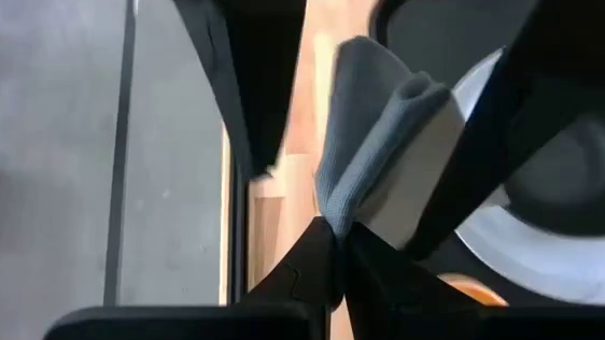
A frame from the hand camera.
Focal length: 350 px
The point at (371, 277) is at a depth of 0.070 meters.
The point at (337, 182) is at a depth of 0.095 meters.
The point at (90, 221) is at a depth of 1.690 meters.
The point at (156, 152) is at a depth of 1.617 meters.
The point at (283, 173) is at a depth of 0.453 meters.
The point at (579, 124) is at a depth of 0.332 meters.
